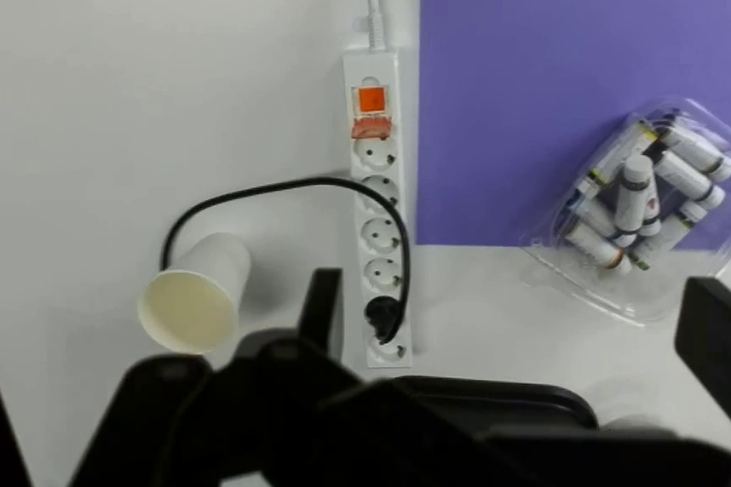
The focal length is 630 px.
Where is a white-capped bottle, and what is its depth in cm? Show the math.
Pixel: (679, 223)
Endpoints: (634, 265), (699, 206)
Size in the image = sqrt((699 - 634)^2 + (265 - 206)^2) = 88 px
Actual size ≈ 8.0 cm
Distance from the camera = focal length * actual size / size in the image = 630 * 8.0 / 88 = 57.3 cm
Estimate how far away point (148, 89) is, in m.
0.580
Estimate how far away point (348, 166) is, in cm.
60.1
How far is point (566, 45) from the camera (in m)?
0.546
